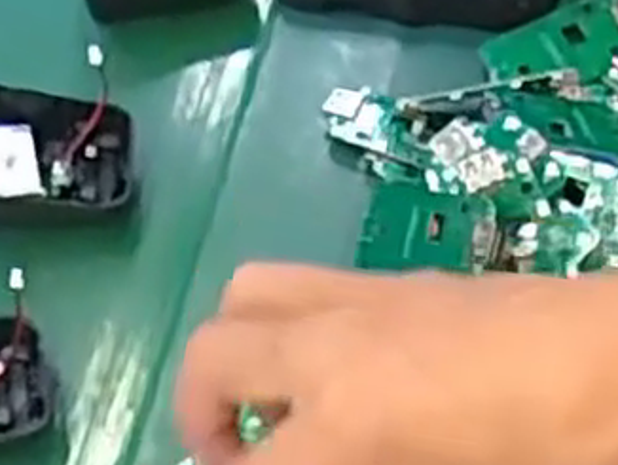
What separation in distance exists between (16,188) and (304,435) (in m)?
0.186

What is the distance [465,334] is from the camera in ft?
1.029

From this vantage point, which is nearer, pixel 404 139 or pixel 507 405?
pixel 507 405

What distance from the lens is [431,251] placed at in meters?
0.423

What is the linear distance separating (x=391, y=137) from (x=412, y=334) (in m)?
0.157

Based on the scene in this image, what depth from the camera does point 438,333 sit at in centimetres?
31.7

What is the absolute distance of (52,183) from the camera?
465 mm

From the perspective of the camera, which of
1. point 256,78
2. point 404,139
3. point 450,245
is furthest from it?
point 256,78

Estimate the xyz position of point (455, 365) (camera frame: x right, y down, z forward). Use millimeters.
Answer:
(35, 32, 308)

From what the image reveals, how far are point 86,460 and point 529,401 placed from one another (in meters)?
0.184

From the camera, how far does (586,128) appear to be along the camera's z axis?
446 mm

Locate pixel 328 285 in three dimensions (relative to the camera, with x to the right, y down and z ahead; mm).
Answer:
(5, 14, 353)

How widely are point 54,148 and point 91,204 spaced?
28 mm

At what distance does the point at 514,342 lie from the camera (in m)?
0.310

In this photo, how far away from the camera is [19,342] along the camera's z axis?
437 mm

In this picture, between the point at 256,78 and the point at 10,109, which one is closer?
the point at 10,109

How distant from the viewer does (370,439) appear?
0.306 meters

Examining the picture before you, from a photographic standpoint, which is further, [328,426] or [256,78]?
[256,78]

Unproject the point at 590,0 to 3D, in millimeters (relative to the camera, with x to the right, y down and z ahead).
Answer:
(107, -88, 489)

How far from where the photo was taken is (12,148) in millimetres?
467

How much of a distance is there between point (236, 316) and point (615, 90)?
192mm

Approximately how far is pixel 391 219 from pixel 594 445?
15.4cm

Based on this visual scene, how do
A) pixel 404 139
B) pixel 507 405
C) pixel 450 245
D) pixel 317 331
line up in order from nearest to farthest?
pixel 507 405 < pixel 317 331 < pixel 450 245 < pixel 404 139
